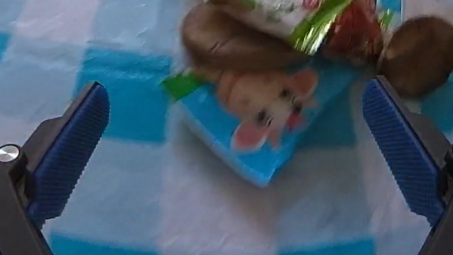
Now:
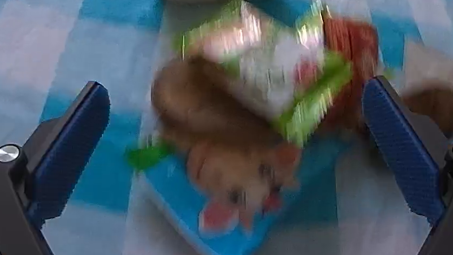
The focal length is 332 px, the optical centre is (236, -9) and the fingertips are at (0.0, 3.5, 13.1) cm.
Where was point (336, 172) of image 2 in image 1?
[350, 98]
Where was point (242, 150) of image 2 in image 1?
[265, 78]
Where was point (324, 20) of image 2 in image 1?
out of view
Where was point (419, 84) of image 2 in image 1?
[416, 17]
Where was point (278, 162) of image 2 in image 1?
[297, 88]
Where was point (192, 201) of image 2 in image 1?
[224, 123]
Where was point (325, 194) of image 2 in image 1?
[342, 119]
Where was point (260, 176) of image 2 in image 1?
[283, 99]
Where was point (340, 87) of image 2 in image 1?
[343, 13]
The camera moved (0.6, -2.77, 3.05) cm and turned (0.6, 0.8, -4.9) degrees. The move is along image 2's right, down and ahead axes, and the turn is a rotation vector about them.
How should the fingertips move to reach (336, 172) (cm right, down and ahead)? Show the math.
In image 1: (350, 98)
Lens distortion: too large to triangulate
Estimated depth ~ 16.5 cm
Right of the camera ~ 5.8 cm
Down from the camera ~ 10.4 cm
From the fingertips = (right, down, depth) - fingertips = (5.8, 10.4, 16.5) - (0.0, 3.5, 13.1) = (5.8, 6.9, 3.4) cm
If I closed now, would that point be between the fingertips? no
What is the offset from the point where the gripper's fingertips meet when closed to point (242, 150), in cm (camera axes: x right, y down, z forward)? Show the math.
In image 1: (265, 78)
Lens distortion: too large to triangulate
Estimated depth ~ 15.1 cm
Right of the camera ~ 0.3 cm
Down from the camera ~ 7.9 cm
From the fingertips = (right, down, depth) - fingertips = (0.3, 7.9, 15.1) - (0.0, 3.5, 13.1) = (0.3, 4.4, 2.0) cm
If I closed now, would that point be between the fingertips? no
